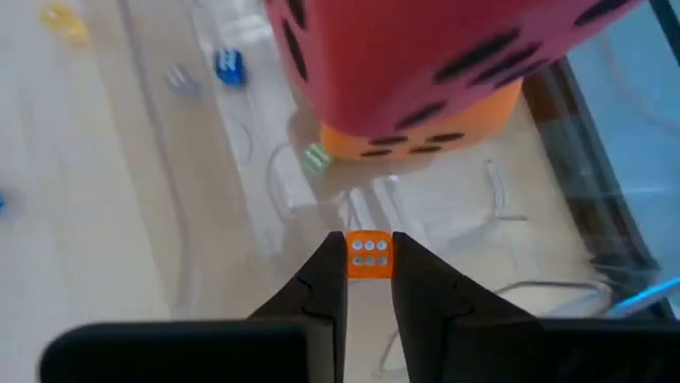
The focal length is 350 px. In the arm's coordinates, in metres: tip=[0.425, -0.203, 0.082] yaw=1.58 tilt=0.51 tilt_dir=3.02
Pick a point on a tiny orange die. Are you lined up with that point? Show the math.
Tiny orange die: at (369, 255)
Spot straight below the gripper: (372, 248)
Error right in the image ≈ -0.003 m
Error up in the image ≈ -0.002 m
Image right, in the arm's axes = (cos(yaw), sin(yaw)) = (cos(1.58), sin(1.58)) = (-0.009, 1.000)
Image up, in the arm's axes = (-sin(yaw), cos(yaw)) = (-1.000, -0.009)
Move = error right × image right + error up × image up = -0.003 × (-0.009, 1.000) + (-0.002) × (-1.000, -0.009) = (0.002, -0.003) m
New position = tip + move = (0.425, -0.203) + (0.002, -0.003) = (0.427, -0.206) m
Length of the move = √(0.002² + (-0.003)²) = 0.004 m
Lined up (within 0.02 m)? 0.004 < 0.02, so yes
